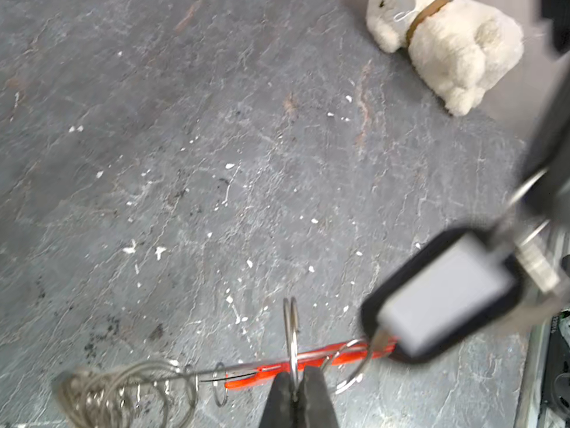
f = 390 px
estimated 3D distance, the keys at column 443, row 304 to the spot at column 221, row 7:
53.5 centimeters
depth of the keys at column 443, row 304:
9.2 centimeters
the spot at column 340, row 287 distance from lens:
39.2 centimeters
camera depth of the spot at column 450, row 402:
37.7 centimeters
